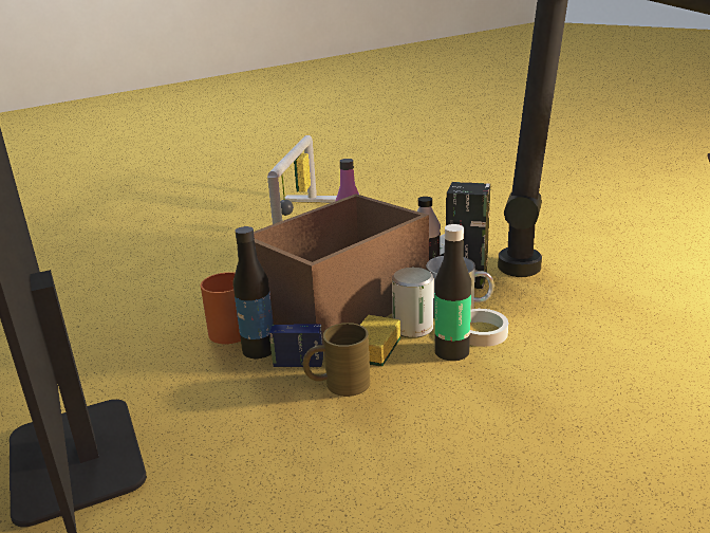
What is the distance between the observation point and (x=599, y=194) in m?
1.841

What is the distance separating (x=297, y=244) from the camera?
1.328 meters

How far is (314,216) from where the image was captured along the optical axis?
1.338 m

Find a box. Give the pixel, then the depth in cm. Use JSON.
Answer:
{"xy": [295, 345], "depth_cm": 112.2}

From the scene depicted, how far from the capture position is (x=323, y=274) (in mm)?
1129

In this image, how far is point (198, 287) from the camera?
1.436 meters

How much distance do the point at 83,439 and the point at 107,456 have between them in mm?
44

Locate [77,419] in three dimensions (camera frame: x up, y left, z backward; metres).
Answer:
(-0.207, 0.375, -0.904)

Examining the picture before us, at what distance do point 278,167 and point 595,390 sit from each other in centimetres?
86.7

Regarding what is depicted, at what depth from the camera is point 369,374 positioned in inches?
42.25

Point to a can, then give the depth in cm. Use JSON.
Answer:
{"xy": [413, 301], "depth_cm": 117.2}

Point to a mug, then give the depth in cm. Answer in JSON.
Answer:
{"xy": [343, 360], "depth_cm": 103.0}

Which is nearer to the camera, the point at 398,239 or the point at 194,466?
the point at 194,466

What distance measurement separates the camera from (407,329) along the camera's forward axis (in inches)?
47.17

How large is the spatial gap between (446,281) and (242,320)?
1.156 ft

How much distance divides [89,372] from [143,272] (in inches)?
15.81

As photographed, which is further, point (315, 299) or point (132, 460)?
point (315, 299)

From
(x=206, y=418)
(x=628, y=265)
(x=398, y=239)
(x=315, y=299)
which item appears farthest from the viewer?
(x=628, y=265)

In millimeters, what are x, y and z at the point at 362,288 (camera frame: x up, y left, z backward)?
(-39, -14, -1211)

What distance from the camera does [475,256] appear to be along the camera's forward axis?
134.0 cm
